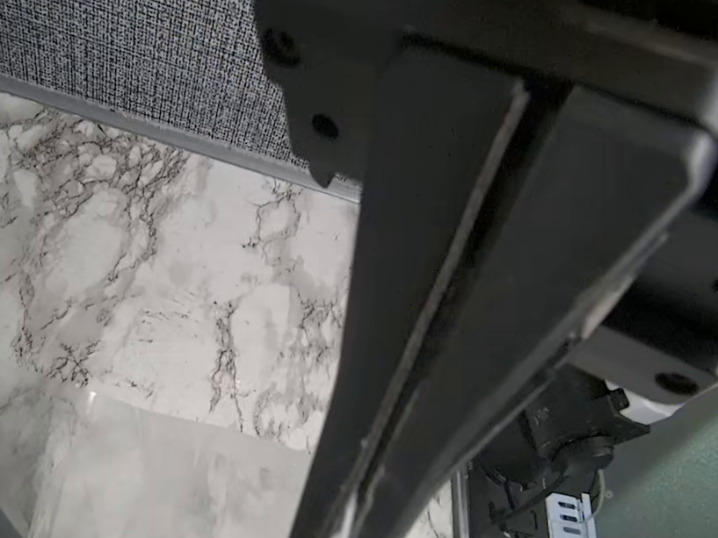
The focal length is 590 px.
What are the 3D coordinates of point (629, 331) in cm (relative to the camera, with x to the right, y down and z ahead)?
(5.0, 1.2, 11.8)

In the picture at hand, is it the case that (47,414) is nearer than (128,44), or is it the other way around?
(47,414)

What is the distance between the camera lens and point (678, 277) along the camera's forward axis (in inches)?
4.41

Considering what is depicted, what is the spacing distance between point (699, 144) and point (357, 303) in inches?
1.72

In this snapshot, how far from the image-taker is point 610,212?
7.6 centimetres

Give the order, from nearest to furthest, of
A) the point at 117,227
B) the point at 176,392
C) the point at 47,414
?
the point at 47,414 → the point at 176,392 → the point at 117,227

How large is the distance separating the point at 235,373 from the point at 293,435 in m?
0.066

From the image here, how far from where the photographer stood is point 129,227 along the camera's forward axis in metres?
0.496

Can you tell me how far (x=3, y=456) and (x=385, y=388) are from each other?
374mm

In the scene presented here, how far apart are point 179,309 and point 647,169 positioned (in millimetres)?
439

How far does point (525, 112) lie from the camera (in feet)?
0.270

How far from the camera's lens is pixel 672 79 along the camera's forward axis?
0.078 meters

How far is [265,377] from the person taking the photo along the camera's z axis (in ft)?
1.542

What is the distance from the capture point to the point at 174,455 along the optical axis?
1.322 ft

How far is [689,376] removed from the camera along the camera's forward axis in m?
0.118

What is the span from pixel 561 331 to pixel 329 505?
4.0 centimetres

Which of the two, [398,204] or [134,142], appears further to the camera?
[134,142]

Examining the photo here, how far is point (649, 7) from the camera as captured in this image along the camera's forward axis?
8.9 centimetres

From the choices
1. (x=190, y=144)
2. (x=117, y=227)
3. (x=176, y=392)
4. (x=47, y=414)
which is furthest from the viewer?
(x=190, y=144)

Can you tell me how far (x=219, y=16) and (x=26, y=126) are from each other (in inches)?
7.68

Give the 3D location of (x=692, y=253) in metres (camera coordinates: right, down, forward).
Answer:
(0.054, -0.001, 0.107)

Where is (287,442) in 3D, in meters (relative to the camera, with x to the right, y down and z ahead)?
(-0.056, 0.129, 0.447)

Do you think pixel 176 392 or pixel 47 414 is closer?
pixel 47 414
